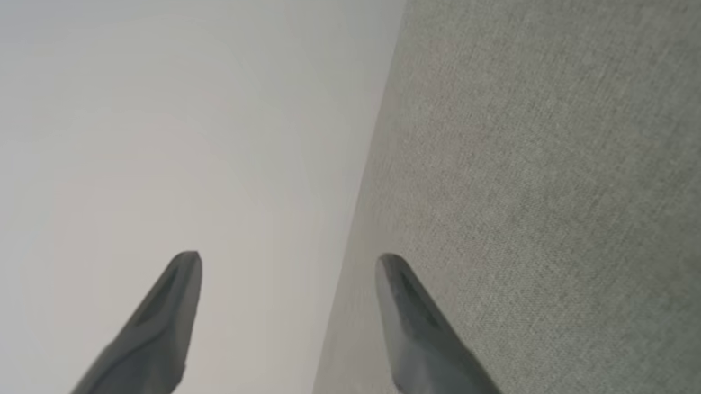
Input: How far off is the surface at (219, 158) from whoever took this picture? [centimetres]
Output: 57.5 centimetres
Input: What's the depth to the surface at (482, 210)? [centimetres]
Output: 22.2 centimetres
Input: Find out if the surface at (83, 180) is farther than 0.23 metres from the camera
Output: yes
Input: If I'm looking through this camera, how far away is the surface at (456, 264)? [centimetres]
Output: 24.1 centimetres
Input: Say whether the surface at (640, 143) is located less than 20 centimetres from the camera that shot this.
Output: yes
